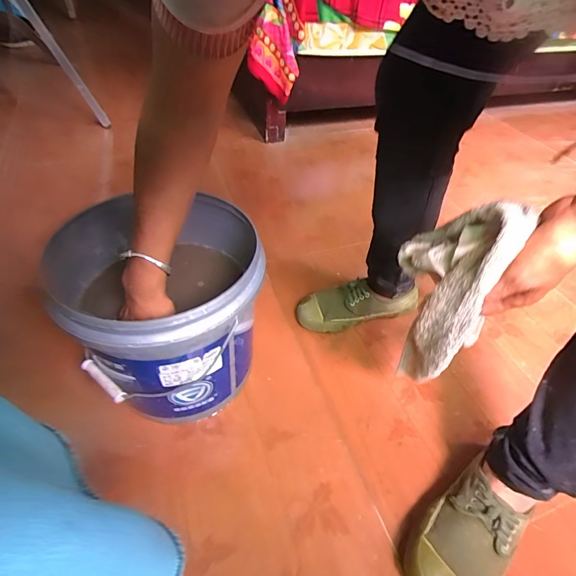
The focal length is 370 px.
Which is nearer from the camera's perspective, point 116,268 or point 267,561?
point 267,561

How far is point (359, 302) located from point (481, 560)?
1.309ft

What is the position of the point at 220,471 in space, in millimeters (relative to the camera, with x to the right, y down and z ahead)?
(-97, 262, 526)

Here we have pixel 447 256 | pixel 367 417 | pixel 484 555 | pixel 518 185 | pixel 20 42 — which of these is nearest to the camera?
pixel 447 256

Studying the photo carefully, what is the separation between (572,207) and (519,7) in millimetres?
166

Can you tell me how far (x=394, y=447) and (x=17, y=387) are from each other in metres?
0.576

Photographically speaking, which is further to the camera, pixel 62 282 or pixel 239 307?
pixel 62 282

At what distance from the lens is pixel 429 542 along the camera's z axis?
442mm

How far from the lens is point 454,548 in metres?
0.433

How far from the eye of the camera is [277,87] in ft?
3.686

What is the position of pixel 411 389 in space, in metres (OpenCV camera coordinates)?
(0.214, 0.175, 0.636)

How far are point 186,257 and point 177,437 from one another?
27.7cm

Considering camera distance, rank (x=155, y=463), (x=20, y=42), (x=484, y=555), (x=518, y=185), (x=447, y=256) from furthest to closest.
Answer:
(x=20, y=42), (x=518, y=185), (x=155, y=463), (x=484, y=555), (x=447, y=256)

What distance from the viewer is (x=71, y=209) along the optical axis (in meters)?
1.310

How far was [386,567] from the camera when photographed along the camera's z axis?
0.456 metres

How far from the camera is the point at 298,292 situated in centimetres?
80.9

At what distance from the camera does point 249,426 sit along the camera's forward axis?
1.889 ft

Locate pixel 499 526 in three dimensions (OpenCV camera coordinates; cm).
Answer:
(25.0, 28.2, 43.5)

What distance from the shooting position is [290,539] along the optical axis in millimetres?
476

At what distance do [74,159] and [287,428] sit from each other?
4.311 feet

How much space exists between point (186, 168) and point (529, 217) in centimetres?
32.7

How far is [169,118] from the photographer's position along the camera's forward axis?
35.3 centimetres

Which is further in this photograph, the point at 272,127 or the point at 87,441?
the point at 272,127
